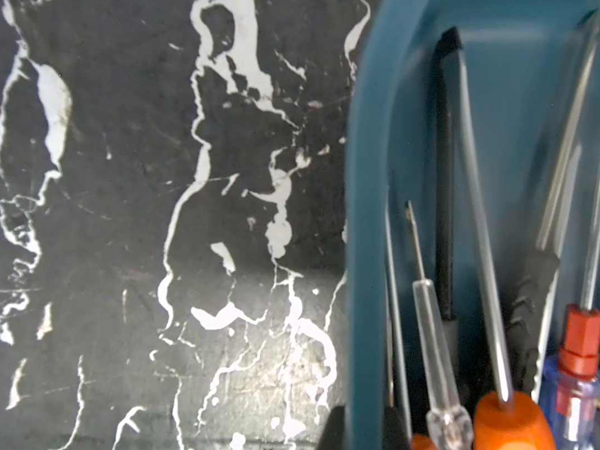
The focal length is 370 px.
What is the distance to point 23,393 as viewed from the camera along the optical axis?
145mm

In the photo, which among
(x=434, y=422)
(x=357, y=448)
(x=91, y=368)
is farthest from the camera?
(x=91, y=368)

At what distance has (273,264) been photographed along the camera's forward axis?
133mm

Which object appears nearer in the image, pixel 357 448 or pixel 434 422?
pixel 357 448

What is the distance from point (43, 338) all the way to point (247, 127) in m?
0.094

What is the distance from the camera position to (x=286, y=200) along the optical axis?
12.9 cm

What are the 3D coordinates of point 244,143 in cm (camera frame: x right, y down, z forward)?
(-1.7, -2.5, 12.5)

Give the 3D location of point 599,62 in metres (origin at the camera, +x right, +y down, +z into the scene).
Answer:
(0.099, -0.051, 0.107)

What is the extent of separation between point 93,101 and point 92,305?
0.061 m

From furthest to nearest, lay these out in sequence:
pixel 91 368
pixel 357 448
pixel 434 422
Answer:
1. pixel 91 368
2. pixel 434 422
3. pixel 357 448

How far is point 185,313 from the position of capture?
138mm

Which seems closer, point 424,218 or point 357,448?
point 357,448

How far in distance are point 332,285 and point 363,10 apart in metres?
0.086

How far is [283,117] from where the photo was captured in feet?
0.405

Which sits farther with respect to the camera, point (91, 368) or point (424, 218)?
point (91, 368)

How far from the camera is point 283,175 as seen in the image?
0.127m

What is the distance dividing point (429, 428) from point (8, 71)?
0.538ft

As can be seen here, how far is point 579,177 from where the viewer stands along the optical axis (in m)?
0.115

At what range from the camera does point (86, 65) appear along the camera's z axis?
4.86 inches

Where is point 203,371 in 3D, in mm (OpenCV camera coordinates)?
(-32, 48, 142)

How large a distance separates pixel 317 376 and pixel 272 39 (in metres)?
0.110

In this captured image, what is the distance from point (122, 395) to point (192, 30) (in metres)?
0.117

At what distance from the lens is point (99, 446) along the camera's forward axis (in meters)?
0.149
